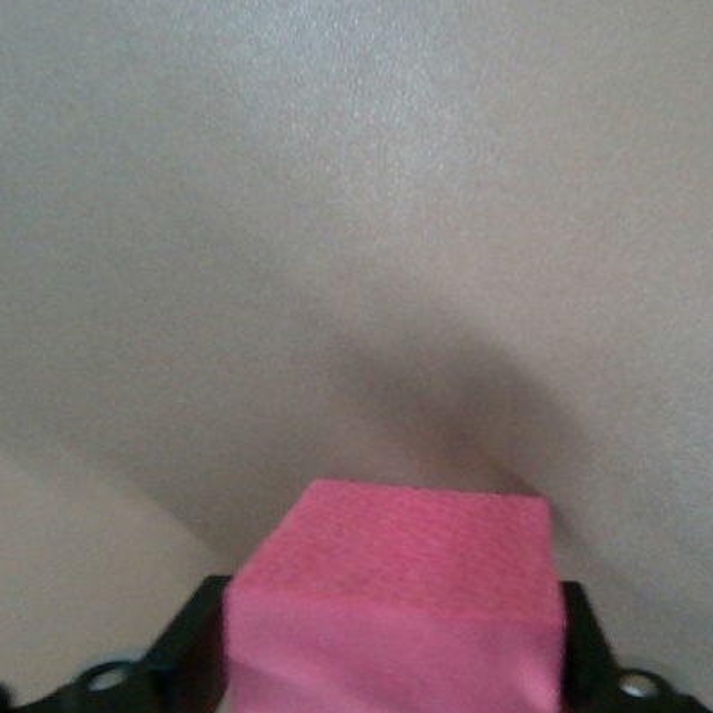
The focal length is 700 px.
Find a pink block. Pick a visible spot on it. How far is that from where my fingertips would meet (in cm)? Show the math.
Where the fingertips would meet: at (393, 630), depth ≈ 16.4 cm
Pink block: at (397, 624), depth ≈ 11.8 cm
Forward = object depth − fingertip depth = 11.8 − 16.4 = -4.6 cm
Right of the fingertips ≈ 0.4 cm
Down from the fingertips ≈ -1.9 cm
Distance = √(forward² + right² + down²) = √((-4.6)² + 0.4² + (-1.9)²) = 5.0 cm
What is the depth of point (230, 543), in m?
0.188
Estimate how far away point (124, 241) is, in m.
0.176
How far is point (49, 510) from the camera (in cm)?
19.2
